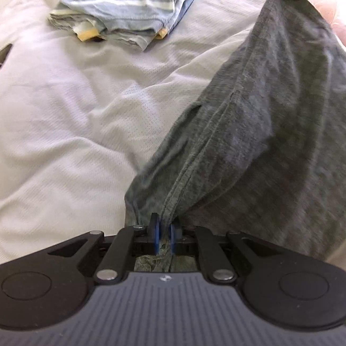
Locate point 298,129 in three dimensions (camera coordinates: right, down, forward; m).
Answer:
(0.121, -0.041, 0.159)

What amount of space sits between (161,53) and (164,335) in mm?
281

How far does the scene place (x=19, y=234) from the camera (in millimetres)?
237

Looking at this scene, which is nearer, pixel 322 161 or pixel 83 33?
pixel 322 161

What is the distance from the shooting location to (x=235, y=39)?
0.20 metres

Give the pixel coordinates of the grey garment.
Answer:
[262,138]

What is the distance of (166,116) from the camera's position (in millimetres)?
221

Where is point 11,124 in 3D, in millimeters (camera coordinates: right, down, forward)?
(-239, -71, 213)

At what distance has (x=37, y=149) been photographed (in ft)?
0.74

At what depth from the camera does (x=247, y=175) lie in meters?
0.17

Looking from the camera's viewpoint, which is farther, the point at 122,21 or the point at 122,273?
the point at 122,21

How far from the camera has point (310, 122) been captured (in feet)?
0.51

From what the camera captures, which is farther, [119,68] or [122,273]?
[119,68]

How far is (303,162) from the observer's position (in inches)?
6.24

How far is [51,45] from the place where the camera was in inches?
9.25

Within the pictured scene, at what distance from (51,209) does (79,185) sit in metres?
0.06

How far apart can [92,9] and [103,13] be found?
0.086ft

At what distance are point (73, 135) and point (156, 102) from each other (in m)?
0.12
